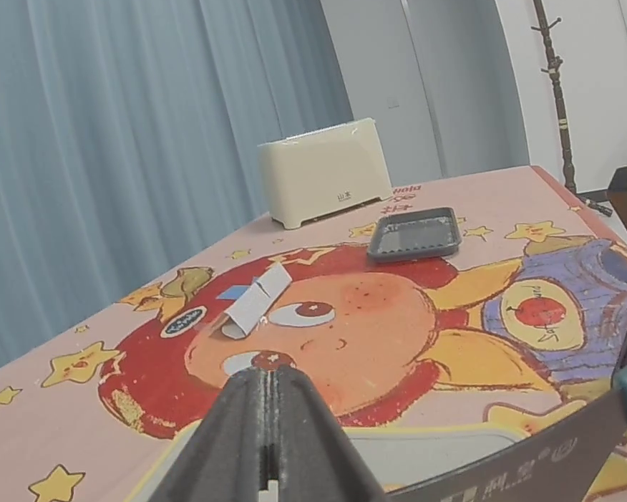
Depth comparison of pixel [294, 193] and pixel [257, 134]: the farther is pixel [257, 134].
Pixel [53, 56] lies at roughly 75.4 centimeters from the camera.
Measured from the camera, pixel [332, 177] is 66.2 centimeters away.
